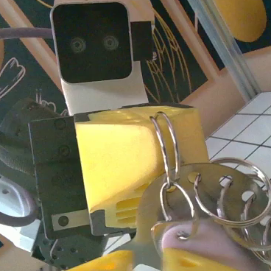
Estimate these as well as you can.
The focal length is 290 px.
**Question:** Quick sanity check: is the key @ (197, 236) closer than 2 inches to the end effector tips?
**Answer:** Yes

